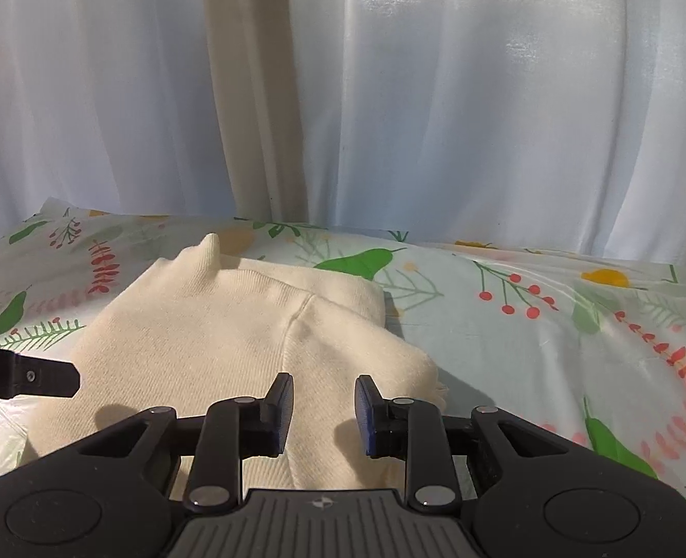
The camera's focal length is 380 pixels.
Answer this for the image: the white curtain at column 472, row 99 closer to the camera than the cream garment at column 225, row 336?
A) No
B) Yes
A) No

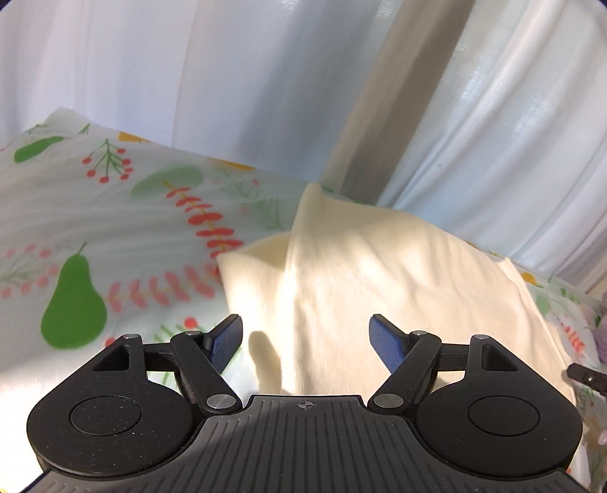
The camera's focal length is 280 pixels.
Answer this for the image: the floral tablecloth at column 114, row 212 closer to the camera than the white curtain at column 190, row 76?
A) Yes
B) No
A) Yes

